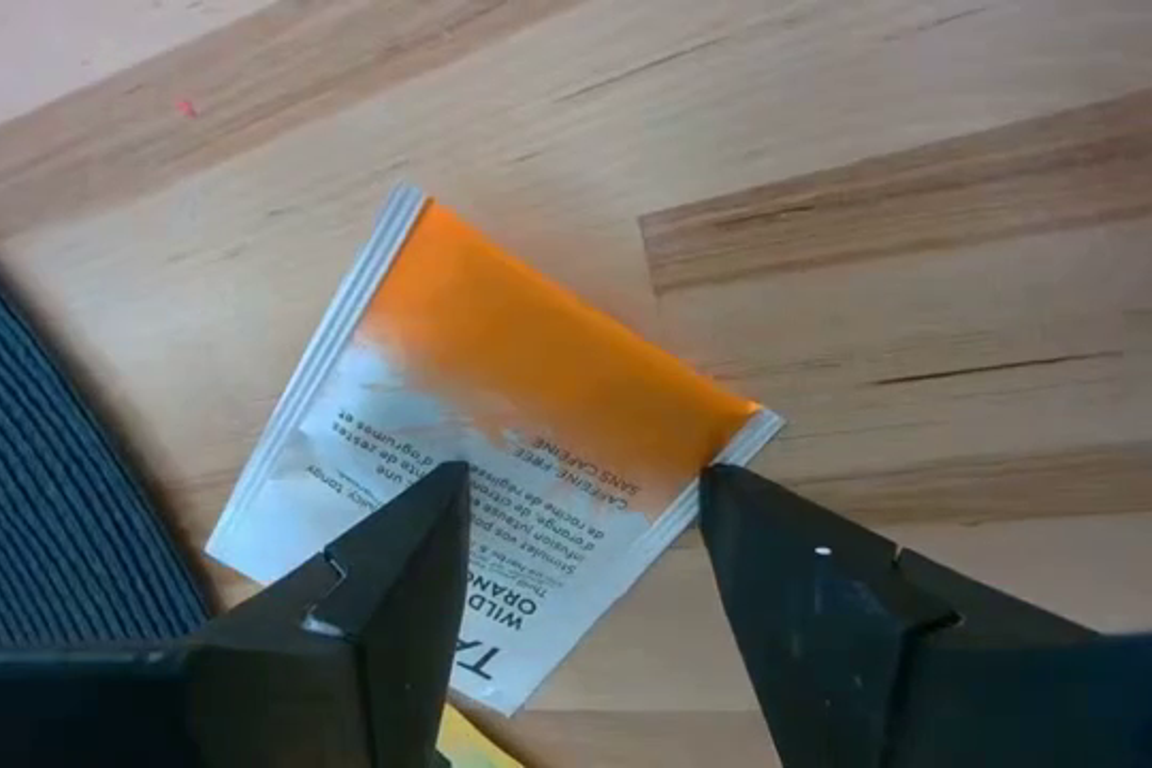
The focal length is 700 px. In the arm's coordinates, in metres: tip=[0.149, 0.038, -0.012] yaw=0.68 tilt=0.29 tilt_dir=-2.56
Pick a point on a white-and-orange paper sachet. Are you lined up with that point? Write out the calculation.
White-and-orange paper sachet: pixel (498, 461)
Where the gripper would land: (605, 498)
Gap right in the picture ≈ -0.017 m
Gap up in the picture ≈ 0.005 m
Picture right, in the arm's axes = (cos(yaw), sin(yaw)) = (cos(0.68), sin(0.68)) = (0.778, 0.629)
Picture up, in the arm's axes = (-sin(yaw), cos(yaw)) = (-0.629, 0.778)
Move = gap right · picture right + gap up · picture up = -0.017 · (0.778, 0.629) + 0.005 · (-0.629, 0.778) = (-0.016, -0.007) m
Target = tip + move = (0.149, 0.038) + (-0.016, -0.007) = (0.133, 0.031) m
Distance to move = √((-0.016)² + (-0.007)²) = 0.017 m
Lined up (within 0.02 m)? 0.017 < 0.02, so yes
